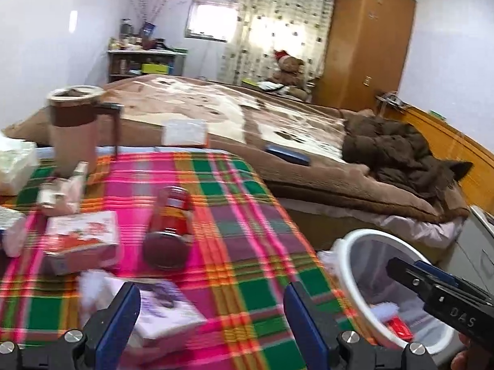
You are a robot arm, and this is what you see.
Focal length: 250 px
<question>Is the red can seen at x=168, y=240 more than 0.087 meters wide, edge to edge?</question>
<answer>no</answer>
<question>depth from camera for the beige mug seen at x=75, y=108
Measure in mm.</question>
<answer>277</answer>
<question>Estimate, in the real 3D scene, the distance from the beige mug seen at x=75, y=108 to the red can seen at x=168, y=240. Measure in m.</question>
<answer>0.229</answer>
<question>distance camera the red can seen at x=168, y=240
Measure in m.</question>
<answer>0.224</answer>
